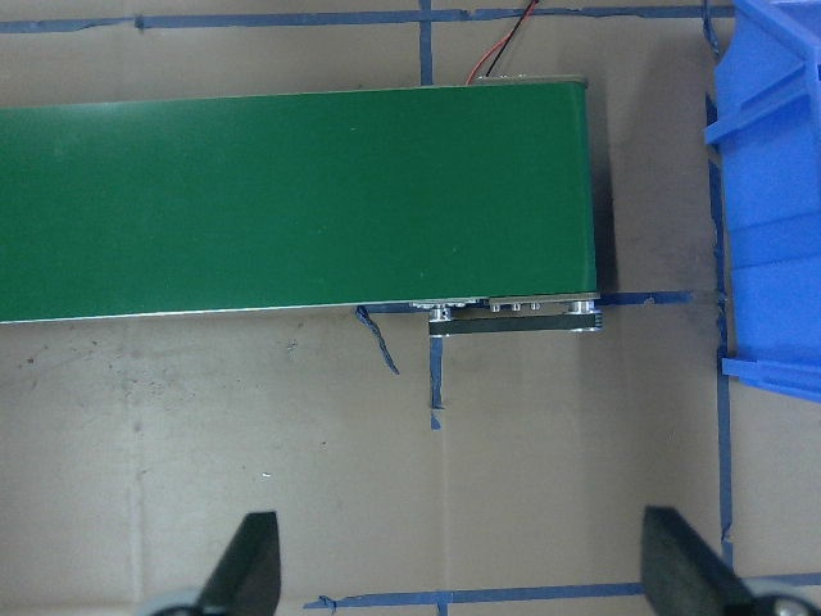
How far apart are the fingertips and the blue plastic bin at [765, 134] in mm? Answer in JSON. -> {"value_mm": 400}
